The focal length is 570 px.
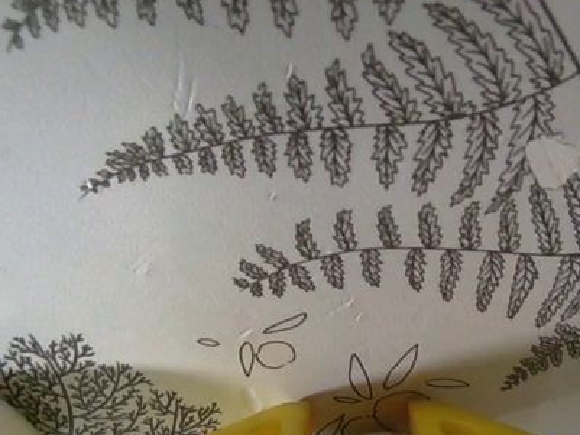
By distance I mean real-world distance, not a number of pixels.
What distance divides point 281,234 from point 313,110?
0.057 feet

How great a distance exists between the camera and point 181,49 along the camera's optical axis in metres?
0.06

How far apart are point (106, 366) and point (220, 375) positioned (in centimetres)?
1.7

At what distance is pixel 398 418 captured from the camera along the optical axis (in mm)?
92

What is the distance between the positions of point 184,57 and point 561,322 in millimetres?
63

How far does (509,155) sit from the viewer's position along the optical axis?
64 millimetres

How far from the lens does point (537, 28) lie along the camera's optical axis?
2.17 inches

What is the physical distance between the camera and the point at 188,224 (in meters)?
0.07

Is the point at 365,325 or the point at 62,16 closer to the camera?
the point at 62,16

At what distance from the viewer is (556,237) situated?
0.07 metres

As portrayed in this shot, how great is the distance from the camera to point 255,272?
0.07 m

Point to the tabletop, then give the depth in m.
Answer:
(320, 81), 0.060 m

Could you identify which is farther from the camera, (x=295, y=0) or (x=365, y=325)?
(x=365, y=325)

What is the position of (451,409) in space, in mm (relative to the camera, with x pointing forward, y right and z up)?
(83, 24, -29)

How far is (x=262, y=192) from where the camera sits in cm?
6.8

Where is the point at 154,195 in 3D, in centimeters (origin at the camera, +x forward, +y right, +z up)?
(6.9, -1.6, 0.3)
